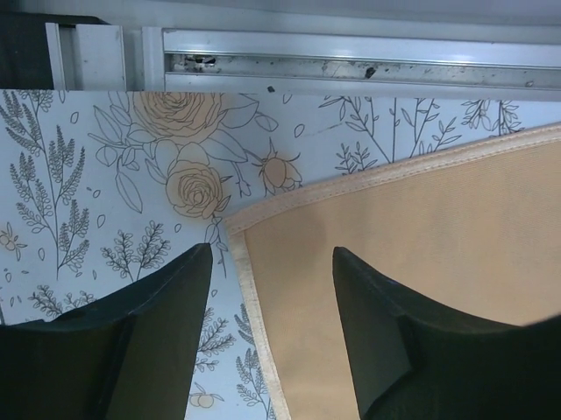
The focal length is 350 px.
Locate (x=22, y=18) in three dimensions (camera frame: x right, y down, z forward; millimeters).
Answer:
(-114, -88, 154)

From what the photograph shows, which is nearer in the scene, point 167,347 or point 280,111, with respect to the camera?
point 167,347

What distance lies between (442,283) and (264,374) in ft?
0.341

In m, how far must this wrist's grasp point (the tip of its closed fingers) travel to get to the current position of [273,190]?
0.029

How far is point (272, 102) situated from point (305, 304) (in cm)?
9.8

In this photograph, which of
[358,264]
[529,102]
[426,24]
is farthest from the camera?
[426,24]

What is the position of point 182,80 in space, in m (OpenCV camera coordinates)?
(-0.043, -0.063, 0.163)

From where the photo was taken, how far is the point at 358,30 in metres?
0.168

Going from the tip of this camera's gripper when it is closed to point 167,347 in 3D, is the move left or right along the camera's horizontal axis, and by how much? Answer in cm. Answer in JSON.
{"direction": "left", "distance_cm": 2.7}

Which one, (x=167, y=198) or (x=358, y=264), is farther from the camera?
(x=167, y=198)

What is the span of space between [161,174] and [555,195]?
0.587 feet

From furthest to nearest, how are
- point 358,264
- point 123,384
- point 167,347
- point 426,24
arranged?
point 426,24 > point 358,264 > point 167,347 > point 123,384

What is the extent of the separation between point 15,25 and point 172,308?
0.155 metres

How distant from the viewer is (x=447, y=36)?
0.167 meters

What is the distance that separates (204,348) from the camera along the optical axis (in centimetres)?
18.1

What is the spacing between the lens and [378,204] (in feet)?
0.515

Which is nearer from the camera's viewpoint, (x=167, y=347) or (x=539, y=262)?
(x=167, y=347)

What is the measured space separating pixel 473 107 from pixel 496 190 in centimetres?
3.9

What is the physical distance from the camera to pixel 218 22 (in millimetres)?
172

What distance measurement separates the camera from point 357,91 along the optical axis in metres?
0.161

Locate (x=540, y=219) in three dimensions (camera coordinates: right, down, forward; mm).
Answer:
(124, 3, 157)

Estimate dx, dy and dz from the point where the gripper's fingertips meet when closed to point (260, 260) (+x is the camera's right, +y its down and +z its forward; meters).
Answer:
(-0.005, 0.005, 0.017)

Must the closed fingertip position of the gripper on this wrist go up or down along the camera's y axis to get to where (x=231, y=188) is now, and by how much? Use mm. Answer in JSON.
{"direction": "up", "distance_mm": 29}

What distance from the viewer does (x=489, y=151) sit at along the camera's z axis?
0.149 meters

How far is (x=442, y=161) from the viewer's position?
0.151m

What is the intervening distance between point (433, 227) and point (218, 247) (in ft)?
0.333

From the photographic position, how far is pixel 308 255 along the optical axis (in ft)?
0.542
